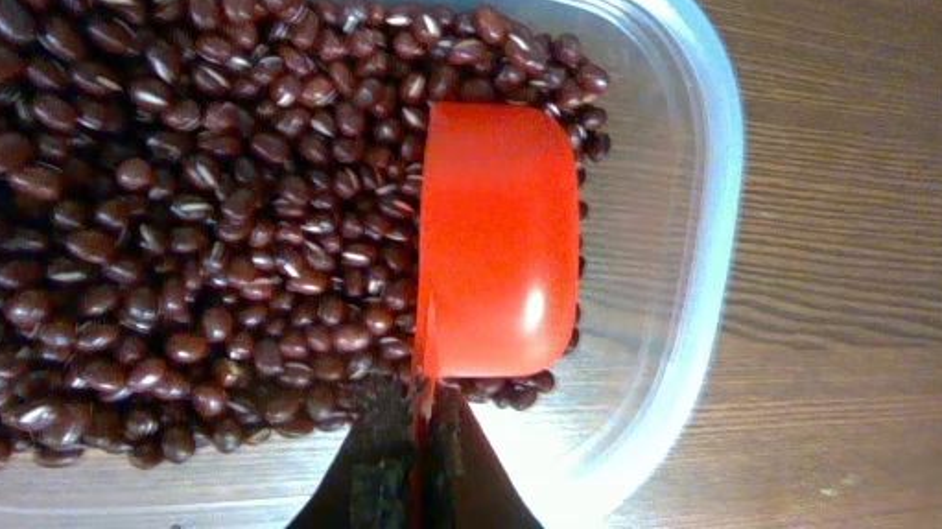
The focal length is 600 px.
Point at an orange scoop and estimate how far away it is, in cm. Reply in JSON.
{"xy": [498, 216], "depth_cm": 10.5}
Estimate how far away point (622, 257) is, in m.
0.20
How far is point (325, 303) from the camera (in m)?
0.12
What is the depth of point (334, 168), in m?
0.12
